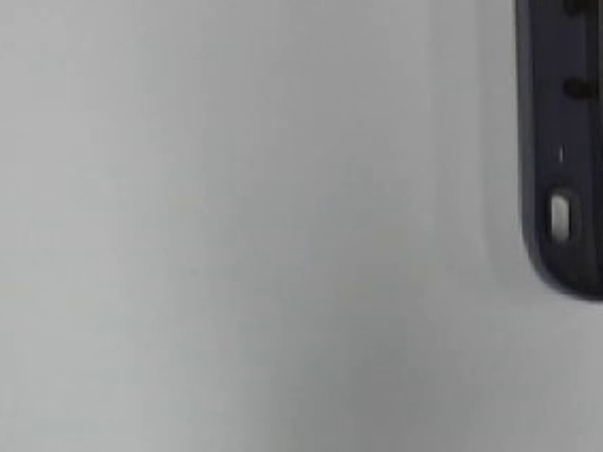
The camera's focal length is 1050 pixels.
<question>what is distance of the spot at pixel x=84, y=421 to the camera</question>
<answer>37.6 cm.</answer>
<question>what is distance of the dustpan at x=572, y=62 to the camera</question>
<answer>38.4 cm.</answer>
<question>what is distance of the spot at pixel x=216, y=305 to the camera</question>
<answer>37.9 cm.</answer>
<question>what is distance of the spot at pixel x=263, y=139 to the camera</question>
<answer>38.5 cm.</answer>
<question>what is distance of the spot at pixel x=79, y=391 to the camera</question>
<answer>37.8 cm.</answer>
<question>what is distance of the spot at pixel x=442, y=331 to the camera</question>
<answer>37.6 cm.</answer>
